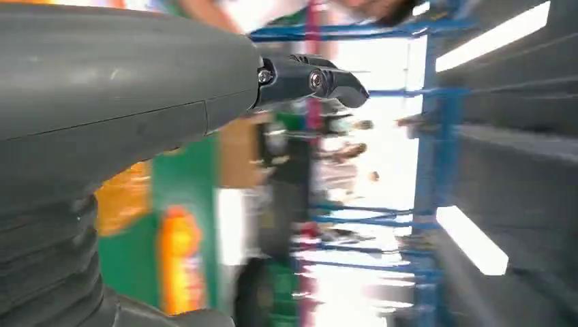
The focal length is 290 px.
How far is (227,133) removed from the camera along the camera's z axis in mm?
830

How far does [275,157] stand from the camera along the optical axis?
0.845m
